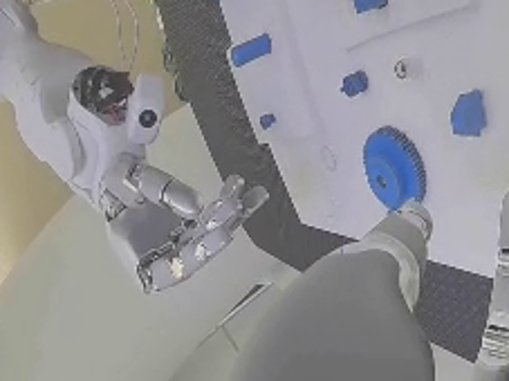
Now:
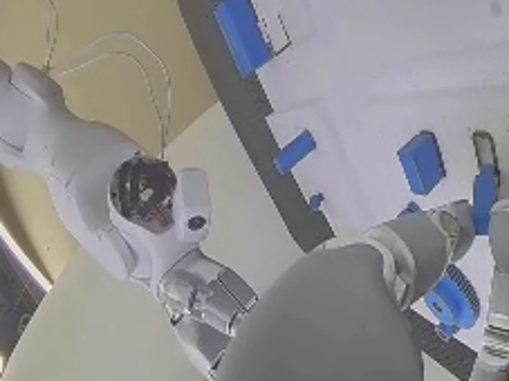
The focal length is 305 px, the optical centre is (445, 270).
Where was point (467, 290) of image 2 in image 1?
[410, 149]
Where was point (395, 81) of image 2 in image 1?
out of view
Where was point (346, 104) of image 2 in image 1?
out of view
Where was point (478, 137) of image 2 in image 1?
out of view
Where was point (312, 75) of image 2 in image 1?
out of view
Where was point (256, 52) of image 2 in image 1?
out of view
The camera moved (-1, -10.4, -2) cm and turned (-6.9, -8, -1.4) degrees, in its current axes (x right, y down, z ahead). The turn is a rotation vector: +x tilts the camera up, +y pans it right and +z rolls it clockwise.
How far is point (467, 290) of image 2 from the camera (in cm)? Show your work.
Match in image 1: (410, 149)
Lens distortion: too large to triangulate
Depth by eye: about 21.8 cm
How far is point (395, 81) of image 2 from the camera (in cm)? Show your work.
Match in image 1: out of view, so can't triangulate
Depth by eye: about 14.9 cm
